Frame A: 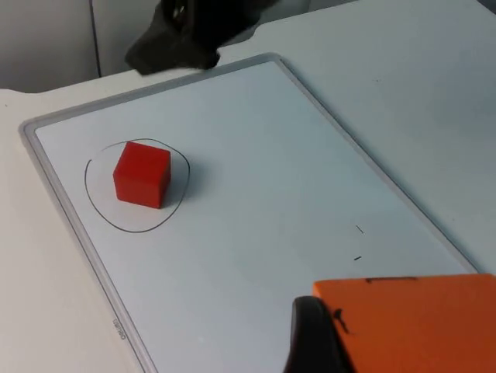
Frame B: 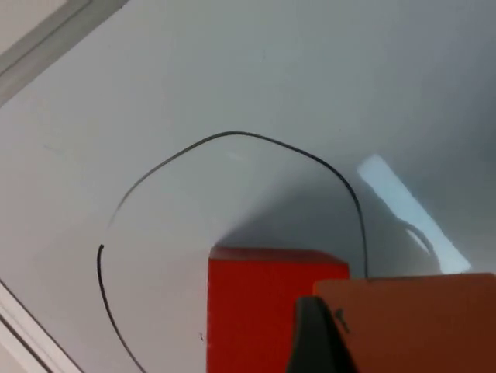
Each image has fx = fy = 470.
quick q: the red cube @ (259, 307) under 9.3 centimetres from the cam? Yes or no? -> No.
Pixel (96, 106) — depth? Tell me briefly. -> The photo places pixel (96, 106) at a depth of 22.2 centimetres.
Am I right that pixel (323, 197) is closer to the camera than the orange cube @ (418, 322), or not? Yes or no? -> No.
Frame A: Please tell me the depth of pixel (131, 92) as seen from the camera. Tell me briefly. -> Measured from the camera, pixel (131, 92) is 65.6 centimetres away.
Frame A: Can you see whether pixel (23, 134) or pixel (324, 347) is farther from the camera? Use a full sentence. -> Of the pair pixel (23, 134) and pixel (324, 347), the one farther out is pixel (23, 134).
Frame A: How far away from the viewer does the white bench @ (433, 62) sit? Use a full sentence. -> Measured from the camera, the white bench @ (433, 62) is 81.0 centimetres away.
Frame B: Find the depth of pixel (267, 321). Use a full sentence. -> The estimated depth of pixel (267, 321) from the camera is 16.7 centimetres.
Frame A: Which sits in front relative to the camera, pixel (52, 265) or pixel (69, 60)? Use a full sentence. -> For pixel (52, 265) versus pixel (69, 60), closer to the camera is pixel (52, 265).
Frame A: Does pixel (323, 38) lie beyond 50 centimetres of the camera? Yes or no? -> Yes.
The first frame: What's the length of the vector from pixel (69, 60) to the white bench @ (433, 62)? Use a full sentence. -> distance from pixel (69, 60) to the white bench @ (433, 62) is roughly 58.5 centimetres
